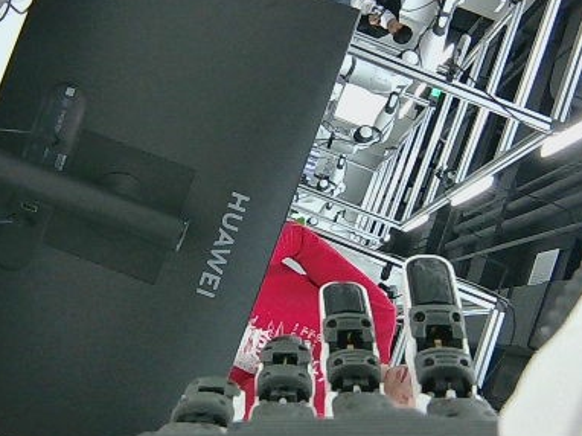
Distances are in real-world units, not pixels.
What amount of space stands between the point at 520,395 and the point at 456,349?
119 millimetres

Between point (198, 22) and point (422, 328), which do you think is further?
point (198, 22)

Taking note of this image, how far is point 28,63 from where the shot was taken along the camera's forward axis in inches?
27.92

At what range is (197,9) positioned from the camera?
704 mm

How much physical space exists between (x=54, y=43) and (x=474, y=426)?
2.247 feet

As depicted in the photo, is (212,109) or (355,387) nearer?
(355,387)

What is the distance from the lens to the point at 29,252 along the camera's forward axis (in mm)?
703

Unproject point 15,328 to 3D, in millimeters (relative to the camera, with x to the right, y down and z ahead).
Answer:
(-275, 110, 706)

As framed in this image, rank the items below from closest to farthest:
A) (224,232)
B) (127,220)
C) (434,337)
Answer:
(434,337) < (127,220) < (224,232)

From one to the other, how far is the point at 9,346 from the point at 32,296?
0.185 feet

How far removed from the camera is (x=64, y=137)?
2.306ft

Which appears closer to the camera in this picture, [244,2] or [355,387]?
[355,387]

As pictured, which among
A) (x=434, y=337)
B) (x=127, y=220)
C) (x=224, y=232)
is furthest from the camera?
(x=224, y=232)

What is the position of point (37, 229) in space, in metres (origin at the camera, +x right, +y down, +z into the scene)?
(-0.252, 0.011, 0.702)

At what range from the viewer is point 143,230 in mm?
623

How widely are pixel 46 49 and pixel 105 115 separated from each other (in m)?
0.092

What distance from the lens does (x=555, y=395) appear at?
0.324ft

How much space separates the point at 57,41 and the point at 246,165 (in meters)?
0.229

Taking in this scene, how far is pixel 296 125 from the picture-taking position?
695 mm

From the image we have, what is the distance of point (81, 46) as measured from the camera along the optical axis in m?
0.707

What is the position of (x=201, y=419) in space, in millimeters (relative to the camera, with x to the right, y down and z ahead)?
(-23, 53, 186)

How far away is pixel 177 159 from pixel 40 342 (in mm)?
228

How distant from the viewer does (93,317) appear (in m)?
0.699
